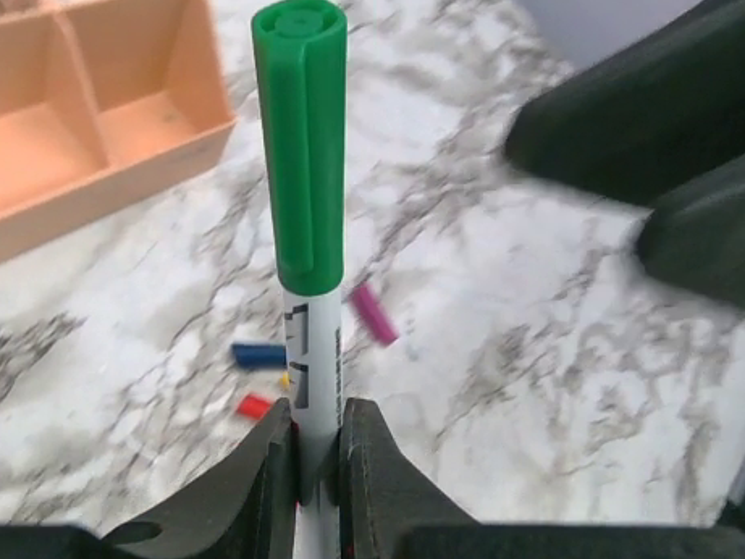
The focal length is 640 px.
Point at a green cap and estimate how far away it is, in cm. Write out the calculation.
Pixel: (299, 34)
Edge pixels: (265, 145), (343, 145)
Size in pixels = 343 − 265 = 78 px
Real size ≈ 1.0 cm
Depth = focal length × real size ÷ size in pixels = 640 × 1.0 ÷ 78 = 8.2 cm
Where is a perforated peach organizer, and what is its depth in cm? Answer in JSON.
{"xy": [4, 131], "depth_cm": 32.4}
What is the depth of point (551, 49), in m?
0.65
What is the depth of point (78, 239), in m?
0.35
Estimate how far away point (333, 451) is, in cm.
12.2
